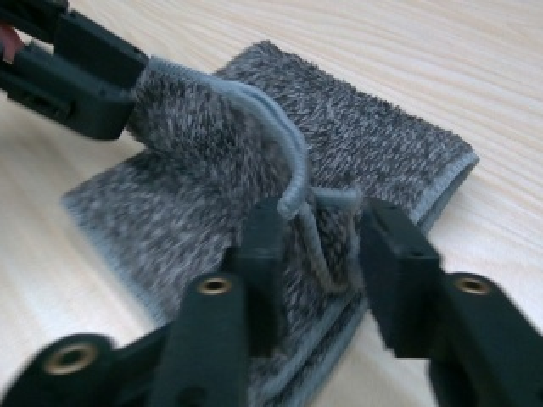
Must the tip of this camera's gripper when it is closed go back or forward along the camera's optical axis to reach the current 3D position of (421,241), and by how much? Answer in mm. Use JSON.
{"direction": "back", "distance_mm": 34}

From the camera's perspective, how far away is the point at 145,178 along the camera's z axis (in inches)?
7.29

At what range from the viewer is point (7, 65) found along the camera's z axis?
14.8 centimetres

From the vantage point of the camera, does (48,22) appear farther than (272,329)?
Yes

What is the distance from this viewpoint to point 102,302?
16.6 cm

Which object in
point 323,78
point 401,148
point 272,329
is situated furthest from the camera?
point 323,78

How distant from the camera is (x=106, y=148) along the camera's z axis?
8.71 inches

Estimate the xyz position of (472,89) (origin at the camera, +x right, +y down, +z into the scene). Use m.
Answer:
(0.121, -0.069, 0.215)

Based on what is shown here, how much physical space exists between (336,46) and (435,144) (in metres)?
0.130

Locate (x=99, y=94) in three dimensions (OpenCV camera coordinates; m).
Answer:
(-0.069, -0.044, 0.152)

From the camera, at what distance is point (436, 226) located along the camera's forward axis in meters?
0.167

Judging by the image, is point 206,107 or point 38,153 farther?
point 38,153

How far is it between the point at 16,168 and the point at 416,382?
235 mm

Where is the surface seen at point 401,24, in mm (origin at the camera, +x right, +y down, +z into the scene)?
(94, -129, 260)

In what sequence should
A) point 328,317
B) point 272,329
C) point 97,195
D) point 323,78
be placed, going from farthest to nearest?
point 323,78 > point 97,195 > point 328,317 > point 272,329

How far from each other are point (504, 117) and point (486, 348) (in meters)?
0.191

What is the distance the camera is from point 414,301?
0.074 metres

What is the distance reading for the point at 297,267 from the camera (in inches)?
5.21

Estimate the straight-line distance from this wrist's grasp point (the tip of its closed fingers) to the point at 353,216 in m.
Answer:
0.022

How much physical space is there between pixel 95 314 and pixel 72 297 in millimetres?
16

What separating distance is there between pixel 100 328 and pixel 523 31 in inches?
12.19

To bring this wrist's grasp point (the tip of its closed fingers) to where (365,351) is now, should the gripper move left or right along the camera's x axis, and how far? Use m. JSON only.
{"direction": "right", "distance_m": 0.022}

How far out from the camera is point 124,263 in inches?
6.45

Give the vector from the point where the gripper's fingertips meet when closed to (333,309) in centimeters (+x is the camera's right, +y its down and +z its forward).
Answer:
(0.8, 3.2, 2.2)

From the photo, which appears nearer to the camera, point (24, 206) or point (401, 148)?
point (401, 148)

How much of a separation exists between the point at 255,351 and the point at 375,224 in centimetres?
4.0

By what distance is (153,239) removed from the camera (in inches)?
6.52
